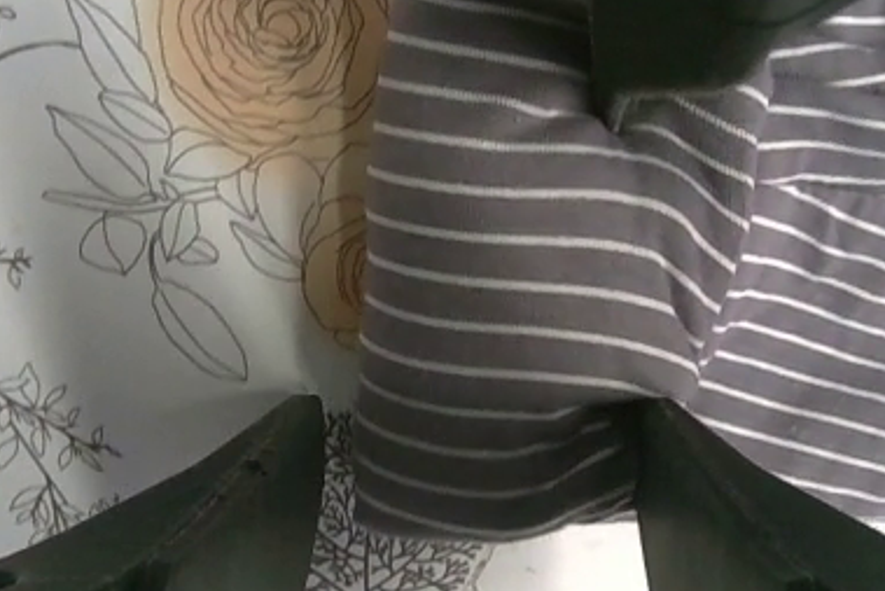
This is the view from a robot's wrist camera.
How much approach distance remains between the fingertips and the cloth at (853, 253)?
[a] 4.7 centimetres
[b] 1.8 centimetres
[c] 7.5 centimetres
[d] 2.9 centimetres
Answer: d
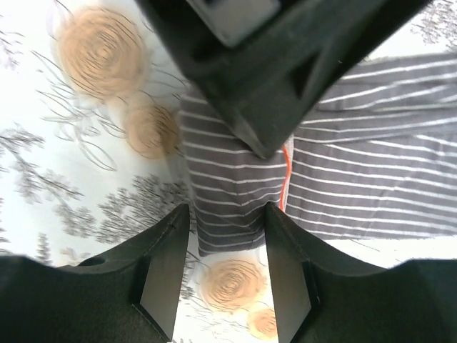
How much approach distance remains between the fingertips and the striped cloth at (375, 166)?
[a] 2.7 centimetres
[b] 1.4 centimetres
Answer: a
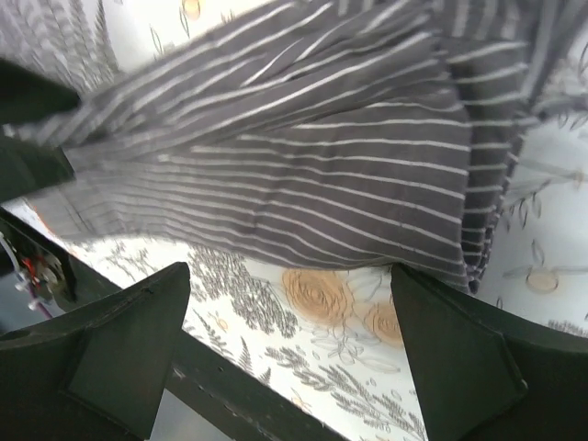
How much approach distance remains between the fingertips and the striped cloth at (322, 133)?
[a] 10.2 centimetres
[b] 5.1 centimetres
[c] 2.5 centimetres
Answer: c
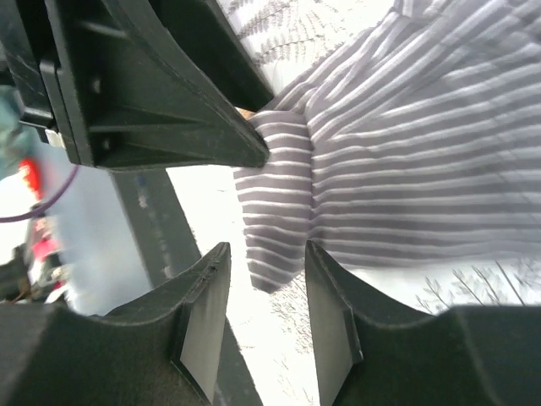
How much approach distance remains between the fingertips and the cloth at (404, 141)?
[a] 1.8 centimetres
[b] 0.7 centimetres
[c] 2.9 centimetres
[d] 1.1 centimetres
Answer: c
